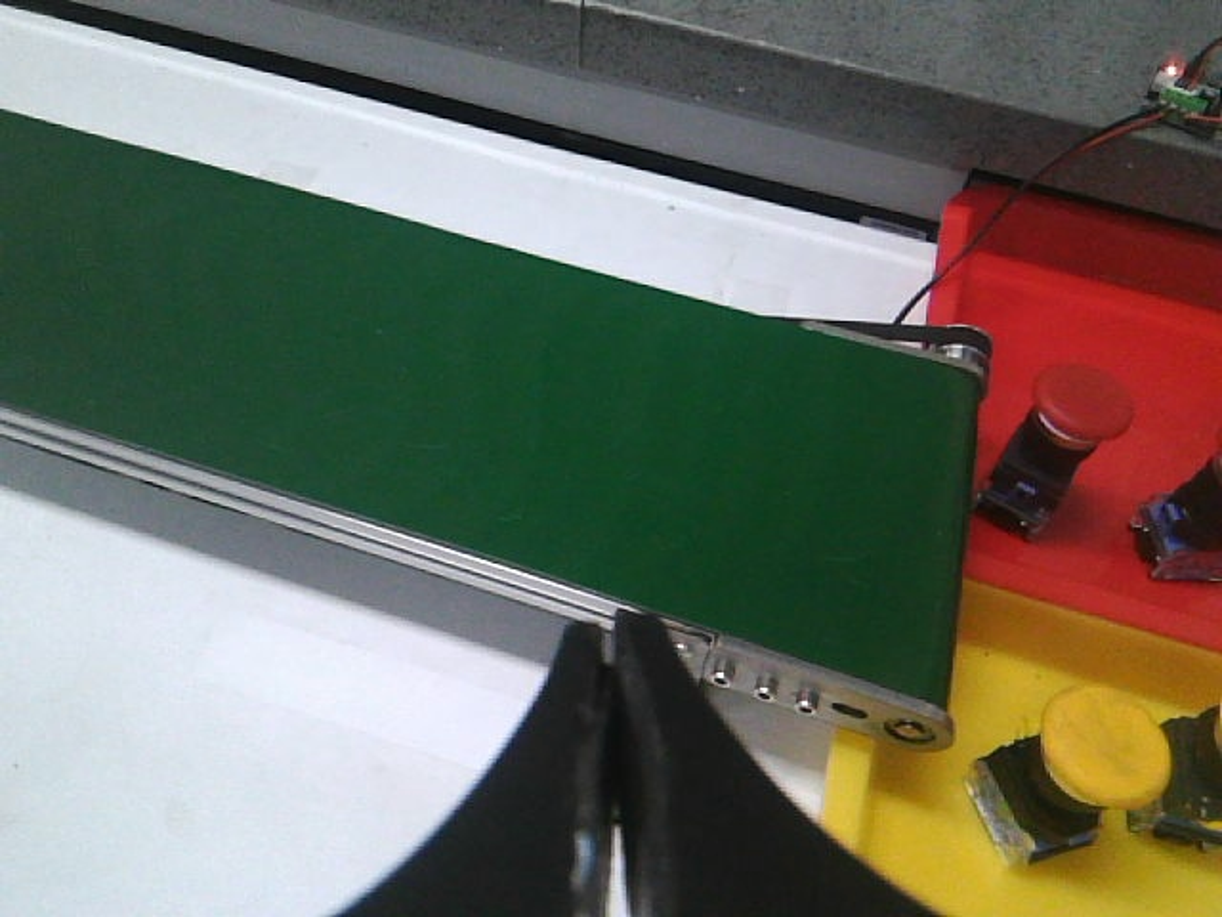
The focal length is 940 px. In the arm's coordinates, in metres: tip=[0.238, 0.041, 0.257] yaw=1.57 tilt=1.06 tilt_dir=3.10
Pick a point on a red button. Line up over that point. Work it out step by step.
Red button: pixel (1054, 438)
Where the gripper would land: below the image
Gap right in the image: about 0.183 m
Gap up in the image: about 0.186 m
Image right, in the arm's axes = (cos(yaw), sin(yaw)) = (cos(1.57), sin(1.57)) = (0.001, 1.000)
Image up, in the arm's axes = (-sin(yaw), cos(yaw)) = (-1.000, 0.001)
Move = gap right * image right + gap up * image up = 0.183 * (0.001, 1.000) + 0.186 * (-1.000, 0.001) = (-0.186, 0.183) m
New position = tip + move = (0.238, 0.041) + (-0.186, 0.183) = (0.052, 0.224) m
Distance to move = sqrt((-0.186)^2 + 0.183^2) = 0.261 m
Already lined up (within 0.02 m)? 0.261 >= 0.02, so no
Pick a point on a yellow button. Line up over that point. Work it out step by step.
Yellow button: pixel (1079, 757)
Where the gripper would land: below the image
Gap right in the image: about 0.147 m
Gap up in the image: about 0.057 m
Image right, in the arm's axes = (cos(yaw), sin(yaw)) = (cos(1.57), sin(1.57)) = (0.001, 1.000)
Image up, in the arm's axes = (-sin(yaw), cos(yaw)) = (-1.000, 0.001)
Move = gap right * image right + gap up * image up = 0.147 * (0.001, 1.000) + 0.057 * (-1.000, 0.001) = (-0.057, 0.147) m
New position = tip + move = (0.238, 0.041) + (-0.057, 0.147) = (0.181, 0.188) m
Distance to move = sqrt((-0.057)^2 + 0.147^2) = 0.158 m
Already lined up (within 0.02 m)? 0.158 >= 0.02, so no
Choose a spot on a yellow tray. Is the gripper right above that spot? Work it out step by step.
Yellow tray: pixel (1070, 862)
Where the gripper would land: below the image
Gap right in the image: about 0.175 m
Gap up in the image: about 0.050 m
Image right, in the arm's axes = (cos(yaw), sin(yaw)) = (cos(1.57), sin(1.57)) = (0.001, 1.000)
Image up, in the arm's axes = (-sin(yaw), cos(yaw)) = (-1.000, 0.001)
Move = gap right * image right + gap up * image up = 0.175 * (0.001, 1.000) + 0.050 * (-1.000, 0.001) = (-0.050, 0.175) m
New position = tip + move = (0.238, 0.041) + (-0.050, 0.175) = (0.188, 0.216) m
Distance to move = sqrt((-0.050)^2 + 0.175^2) = 0.182 m
Lined up (within 0.02 m)? 0.182 >= 0.02, so no
